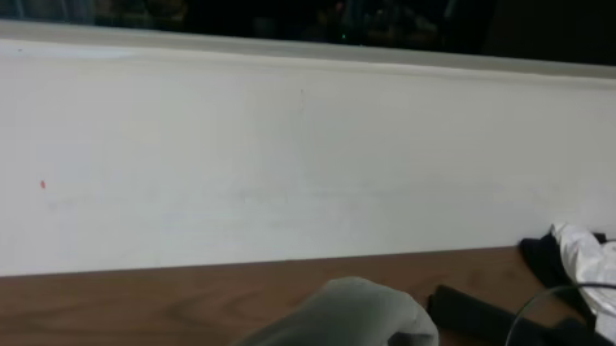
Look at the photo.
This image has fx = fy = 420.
Prompt: What distance is the spot at pixel [71, 97] from the camera at?
a: 117.5 cm
b: 55.8 cm
Response: b: 55.8 cm

Prompt: Is the separation between the spot at pixel [419, 132] and the camera under 40 cm?
a: No
b: Yes
Response: a: No

Prompt: Determine the distance from the spot at pixel [523, 61] to the spot at pixel [253, 185].
a: 103.2 cm
b: 50.4 cm
Response: b: 50.4 cm

Prompt: Depth to the spot at pixel [333, 262], please.
a: 38.6 cm
b: 77.8 cm
Response: b: 77.8 cm

Prompt: Guess how far the spot at pixel [523, 61] is from the lens.
a: 28.7 cm
b: 70.9 cm
c: 45.1 cm
d: 18.2 cm
Response: b: 70.9 cm

Prompt: How much is the distance from the spot at pixel [536, 77] to the spot at pixel [314, 171]?
a: 23.3 cm
b: 39.4 cm
Response: b: 39.4 cm

Prompt: Tell me the distance from the viewpoint to the spot at pixel [536, 77].
a: 127.3 cm
b: 67.2 cm
c: 35.5 cm
Response: b: 67.2 cm

